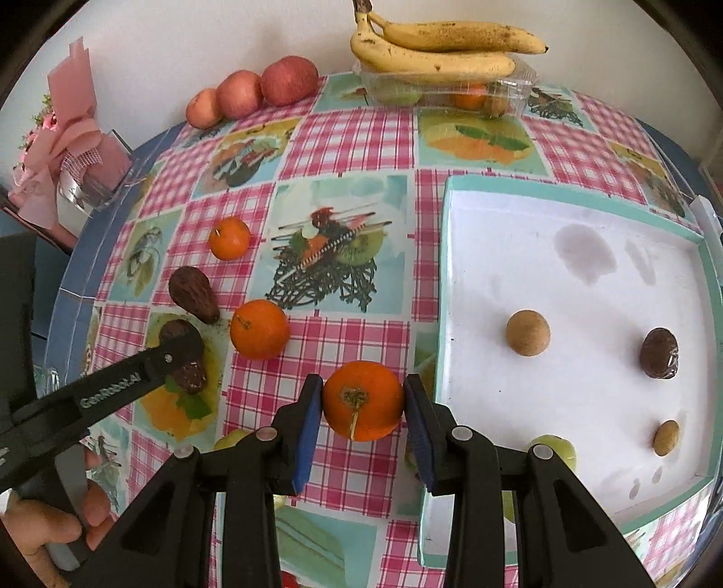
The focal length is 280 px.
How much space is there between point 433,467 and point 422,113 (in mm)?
303

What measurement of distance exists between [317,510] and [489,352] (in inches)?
5.73

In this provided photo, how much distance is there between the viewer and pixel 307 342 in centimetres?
17.9

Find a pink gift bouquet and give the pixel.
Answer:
(72, 149)

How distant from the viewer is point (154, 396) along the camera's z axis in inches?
7.53

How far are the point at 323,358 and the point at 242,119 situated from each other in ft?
1.212

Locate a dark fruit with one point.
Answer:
(659,352)

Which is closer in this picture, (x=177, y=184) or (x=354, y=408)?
(x=354, y=408)

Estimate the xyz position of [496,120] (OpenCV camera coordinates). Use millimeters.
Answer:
(142, -198, 212)

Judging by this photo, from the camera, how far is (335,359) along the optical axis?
17.2 centimetres

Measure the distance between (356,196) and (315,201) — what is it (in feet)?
0.114

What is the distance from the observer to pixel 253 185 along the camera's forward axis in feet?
0.780

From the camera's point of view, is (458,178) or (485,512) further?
(458,178)

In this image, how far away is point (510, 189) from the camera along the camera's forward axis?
6.20 inches

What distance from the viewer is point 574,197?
14.4 centimetres

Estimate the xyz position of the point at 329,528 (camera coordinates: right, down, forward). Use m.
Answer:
(-0.019, 0.139, 0.136)

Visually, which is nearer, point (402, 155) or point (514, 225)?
point (514, 225)

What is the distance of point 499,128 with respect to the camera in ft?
0.674

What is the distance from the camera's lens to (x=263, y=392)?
17.4 centimetres

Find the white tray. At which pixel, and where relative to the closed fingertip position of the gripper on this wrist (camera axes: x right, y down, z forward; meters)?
[587, 384], offset (0.144, 0.010, -0.001)

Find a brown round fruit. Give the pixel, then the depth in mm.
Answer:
[528, 331], 129 mm
